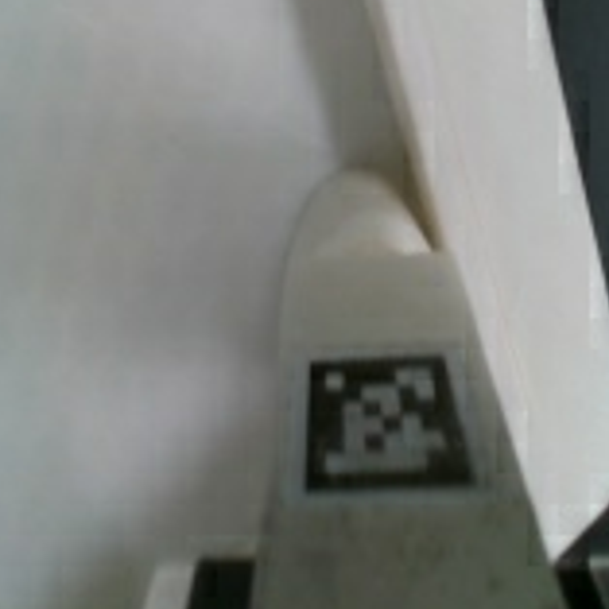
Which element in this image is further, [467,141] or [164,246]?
[164,246]

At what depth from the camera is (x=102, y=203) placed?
0.144m

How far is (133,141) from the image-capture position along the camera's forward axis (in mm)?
142

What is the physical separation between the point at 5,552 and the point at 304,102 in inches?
3.80

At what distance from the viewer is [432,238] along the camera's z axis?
0.128 metres

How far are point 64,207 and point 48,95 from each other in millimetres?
14

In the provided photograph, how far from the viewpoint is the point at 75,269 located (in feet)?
0.480

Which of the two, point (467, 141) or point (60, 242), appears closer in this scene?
point (467, 141)

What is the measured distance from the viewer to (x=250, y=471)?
0.157 meters

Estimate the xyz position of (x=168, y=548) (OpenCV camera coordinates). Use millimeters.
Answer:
(-34, 35, 159)

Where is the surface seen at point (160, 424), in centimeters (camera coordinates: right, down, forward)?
(-3.5, 1.7, 15.4)

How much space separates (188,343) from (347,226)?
0.161 feet

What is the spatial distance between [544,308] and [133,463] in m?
0.099

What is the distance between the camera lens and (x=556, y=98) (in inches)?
4.54

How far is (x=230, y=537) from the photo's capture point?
0.160 metres

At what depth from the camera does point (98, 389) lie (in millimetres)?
152

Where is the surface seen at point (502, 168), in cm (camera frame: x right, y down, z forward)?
(3.9, -1.5, 11.8)

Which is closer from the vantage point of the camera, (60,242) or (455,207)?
(455,207)

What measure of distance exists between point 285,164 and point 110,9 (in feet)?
0.138

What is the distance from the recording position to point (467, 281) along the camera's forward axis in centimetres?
12.2

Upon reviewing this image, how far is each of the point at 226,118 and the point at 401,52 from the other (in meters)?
0.046
